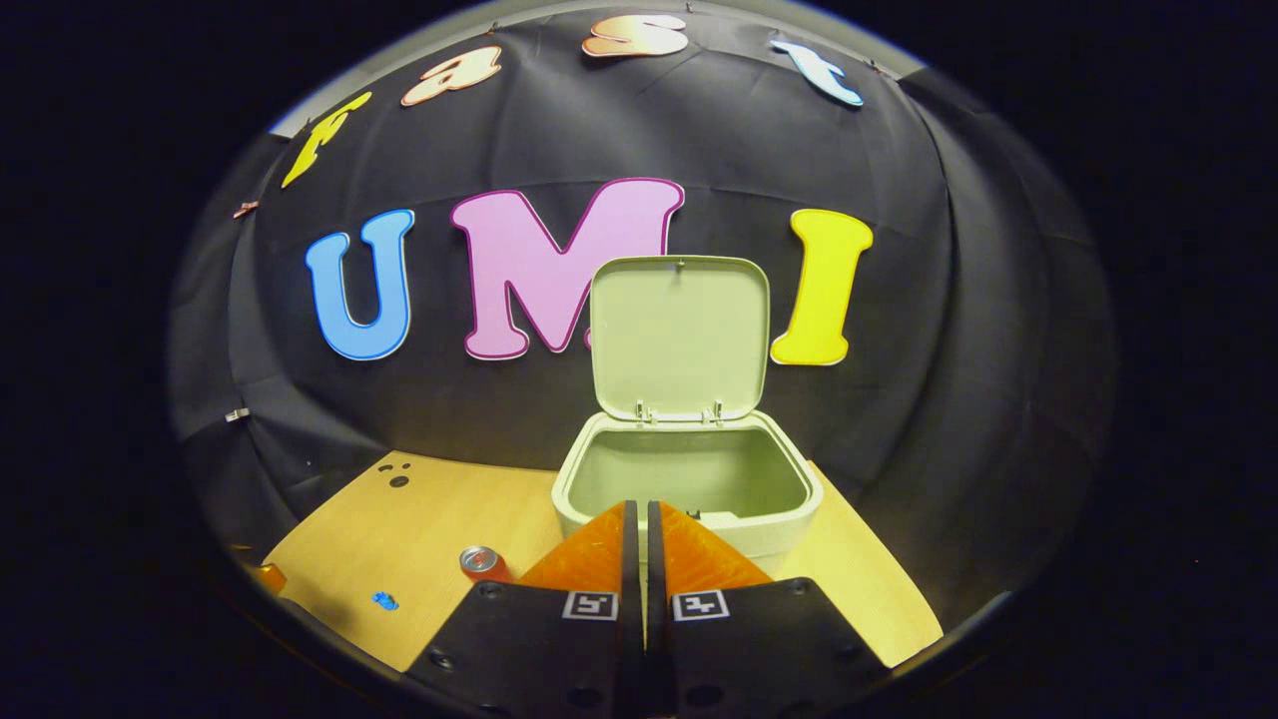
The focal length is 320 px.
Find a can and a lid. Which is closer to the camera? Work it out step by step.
Can: pixel (485, 567), depth ≈ 27.1 cm
Lid: pixel (676, 303), depth ≈ 30.1 cm
Comparison: 27.1 < 30.1
Closer: can
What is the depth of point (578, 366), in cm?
49.8
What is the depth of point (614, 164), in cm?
35.8
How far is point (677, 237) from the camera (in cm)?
40.7
